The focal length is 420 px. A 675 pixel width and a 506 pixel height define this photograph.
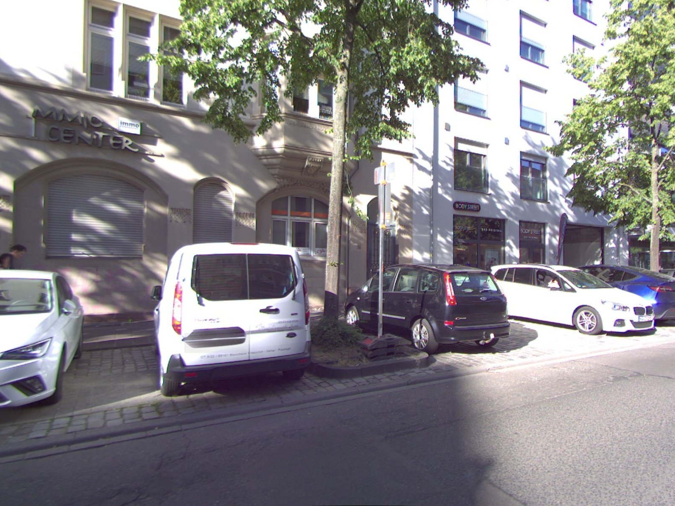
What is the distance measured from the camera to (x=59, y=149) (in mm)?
10156

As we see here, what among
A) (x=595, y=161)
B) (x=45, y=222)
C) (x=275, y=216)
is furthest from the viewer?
(x=595, y=161)

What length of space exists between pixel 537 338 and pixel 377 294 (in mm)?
4265

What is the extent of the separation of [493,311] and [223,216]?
8.01 metres

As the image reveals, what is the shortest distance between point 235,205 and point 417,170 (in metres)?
6.71

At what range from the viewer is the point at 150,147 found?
36.1ft

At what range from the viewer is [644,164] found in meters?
15.1

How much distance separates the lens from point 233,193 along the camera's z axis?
11.9 m

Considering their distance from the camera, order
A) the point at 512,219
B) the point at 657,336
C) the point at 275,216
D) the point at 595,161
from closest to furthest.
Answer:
the point at 657,336 → the point at 275,216 → the point at 595,161 → the point at 512,219

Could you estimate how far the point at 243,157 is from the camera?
1208 cm

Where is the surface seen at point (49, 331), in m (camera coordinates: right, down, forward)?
(-3.25, 0.86, 4.94)

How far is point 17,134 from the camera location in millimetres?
9801

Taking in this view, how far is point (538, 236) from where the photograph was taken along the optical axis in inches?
735

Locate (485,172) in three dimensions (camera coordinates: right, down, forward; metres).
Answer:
(6.08, -3.18, 16.69)

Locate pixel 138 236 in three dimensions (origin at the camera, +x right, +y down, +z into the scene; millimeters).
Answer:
(-5159, -416, 11211)

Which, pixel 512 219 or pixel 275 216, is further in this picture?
pixel 512 219

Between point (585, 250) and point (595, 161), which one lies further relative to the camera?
point (585, 250)

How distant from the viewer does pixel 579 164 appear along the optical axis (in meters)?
15.6

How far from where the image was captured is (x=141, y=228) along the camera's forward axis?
1108 cm

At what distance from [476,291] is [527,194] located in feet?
42.0

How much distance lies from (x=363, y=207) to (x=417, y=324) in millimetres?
6967

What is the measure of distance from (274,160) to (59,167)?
201 inches
